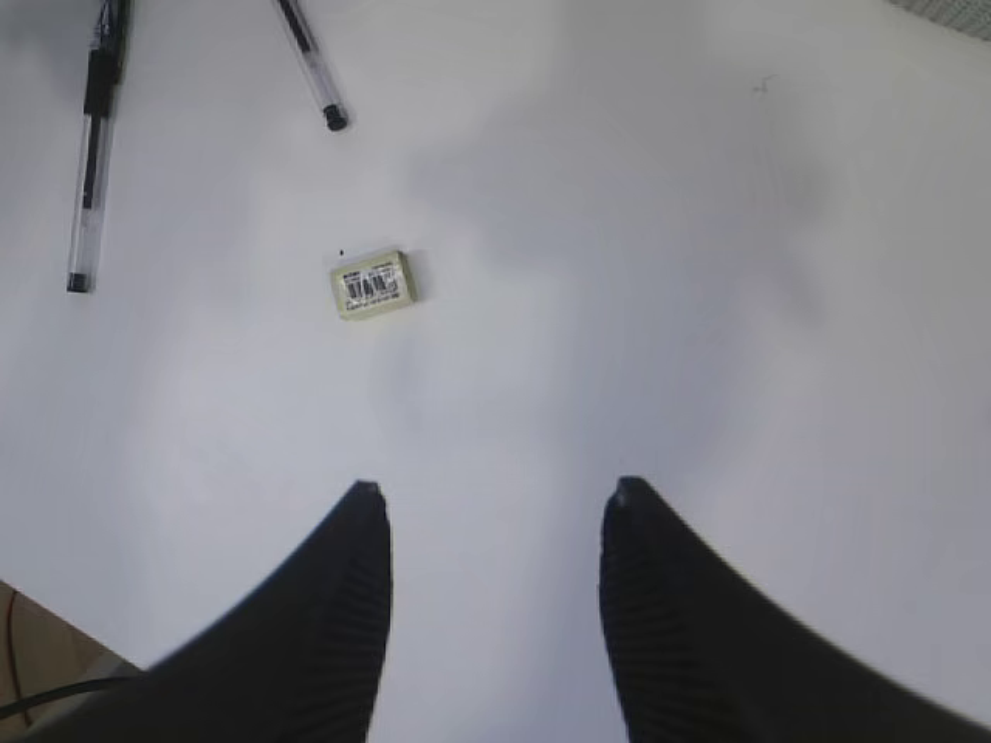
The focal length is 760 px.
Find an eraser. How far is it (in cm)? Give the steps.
Location: (375, 287)
Edge pixels: (335, 295), (411, 274)
Apparent size = sqrt((411 - 335)^2 + (295 - 274)^2) = 79 px
True size: about 3.4 cm
Distance from the camera = focal length * true size / apparent size = 760 * 3.4 / 79 = 32.7 cm
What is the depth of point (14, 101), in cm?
37.7
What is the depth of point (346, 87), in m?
0.341
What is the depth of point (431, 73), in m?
0.333
